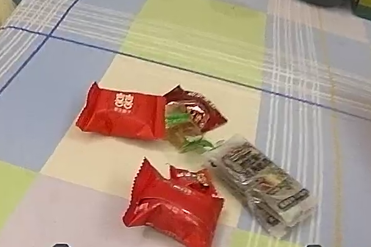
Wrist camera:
Ranking the crumpled red packet seen at (x=174, y=209) and the checked tablecloth seen at (x=189, y=24) by distance from the camera, which comes out farther?

checked tablecloth

Quick question, how long is the grey-black packet seen at (x=265, y=185) in inches? Just the number.

3.3

If you stretched a string from the grey-black packet seen at (x=265, y=185) straight to the crumpled red packet seen at (x=174, y=209), how long would it be in inches? Just the number.

2.9

